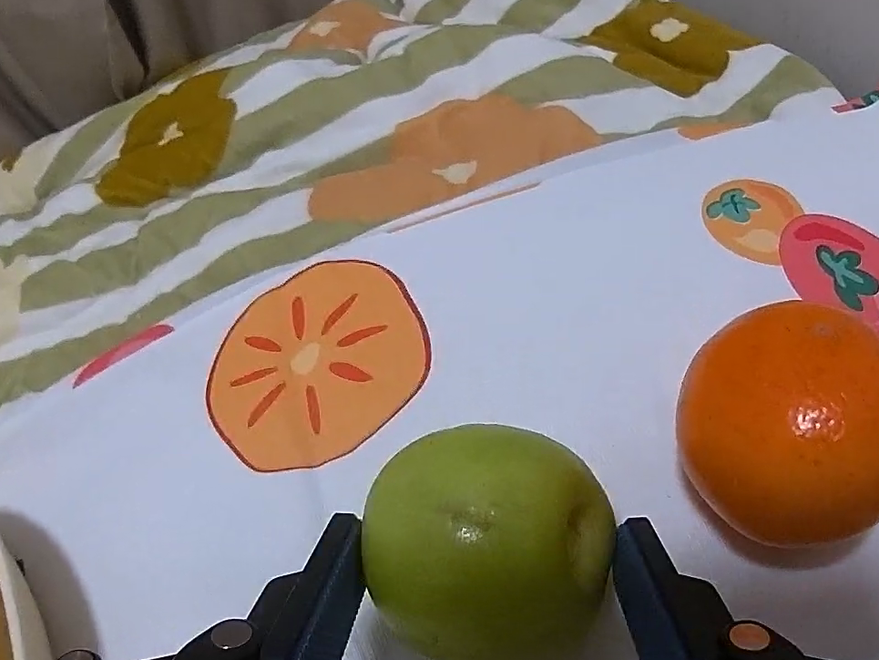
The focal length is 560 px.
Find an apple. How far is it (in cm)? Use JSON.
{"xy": [489, 528], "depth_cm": 9.4}
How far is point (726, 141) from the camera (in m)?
0.22
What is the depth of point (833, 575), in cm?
12.0
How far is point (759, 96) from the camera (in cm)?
48.3
